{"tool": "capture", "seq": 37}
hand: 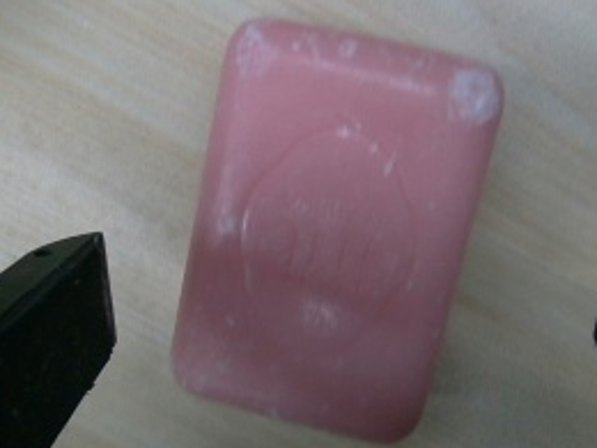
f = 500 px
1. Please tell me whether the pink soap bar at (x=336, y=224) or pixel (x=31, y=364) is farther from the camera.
The pink soap bar at (x=336, y=224) is further away.
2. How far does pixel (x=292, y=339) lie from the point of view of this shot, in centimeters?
The camera is 9.5 cm from pixel (x=292, y=339).
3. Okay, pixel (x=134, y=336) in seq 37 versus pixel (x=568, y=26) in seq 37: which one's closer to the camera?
Pixel (x=568, y=26) in seq 37 is in front.
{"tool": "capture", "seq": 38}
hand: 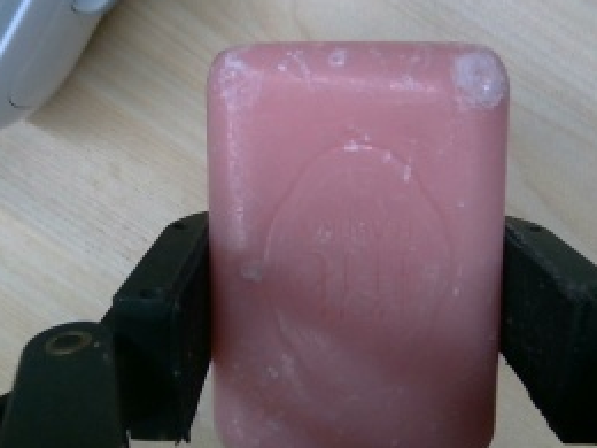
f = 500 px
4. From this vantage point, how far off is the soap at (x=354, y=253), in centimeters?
The depth is 8.1 cm.
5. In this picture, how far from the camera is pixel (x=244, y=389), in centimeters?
That's 8.7 cm.
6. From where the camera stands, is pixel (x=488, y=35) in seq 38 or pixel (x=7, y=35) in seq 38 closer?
pixel (x=7, y=35) in seq 38
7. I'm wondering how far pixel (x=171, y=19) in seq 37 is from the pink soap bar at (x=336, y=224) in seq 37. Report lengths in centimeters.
Roughly 6.7 cm in a straight line.
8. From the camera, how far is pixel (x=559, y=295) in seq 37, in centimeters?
11.9 cm.
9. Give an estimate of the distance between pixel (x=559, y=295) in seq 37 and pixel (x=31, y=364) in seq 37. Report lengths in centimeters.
11.2 cm or so.
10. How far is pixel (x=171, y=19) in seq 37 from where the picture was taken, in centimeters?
I'd say 11.8 cm.
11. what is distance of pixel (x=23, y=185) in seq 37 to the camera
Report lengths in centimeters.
12.8 cm or so.
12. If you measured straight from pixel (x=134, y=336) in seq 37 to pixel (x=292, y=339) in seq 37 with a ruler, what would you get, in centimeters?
~5.5 cm
